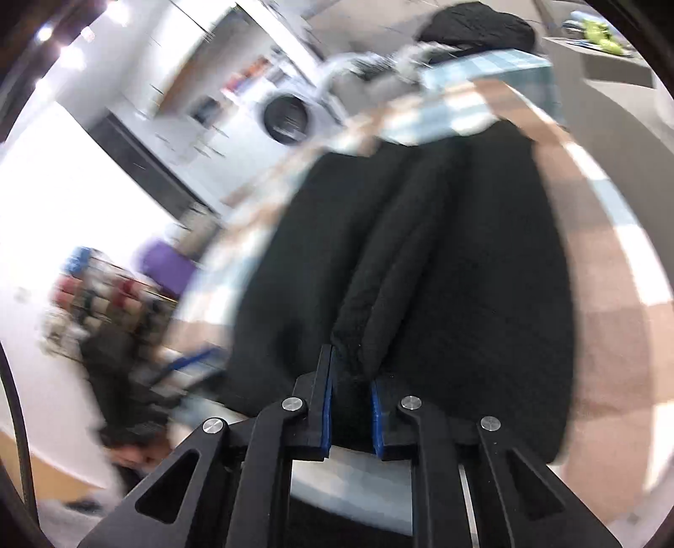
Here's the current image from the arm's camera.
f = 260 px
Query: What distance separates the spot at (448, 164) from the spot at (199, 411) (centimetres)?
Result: approx. 37.5 cm
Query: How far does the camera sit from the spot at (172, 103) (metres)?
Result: approx. 2.122 m
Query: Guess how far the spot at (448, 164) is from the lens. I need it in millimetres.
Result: approx. 213 mm
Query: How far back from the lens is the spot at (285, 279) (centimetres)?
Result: approx. 25.9 cm
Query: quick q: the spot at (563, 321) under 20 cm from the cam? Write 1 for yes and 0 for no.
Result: 1
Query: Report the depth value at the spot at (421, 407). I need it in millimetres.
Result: approx. 75 mm
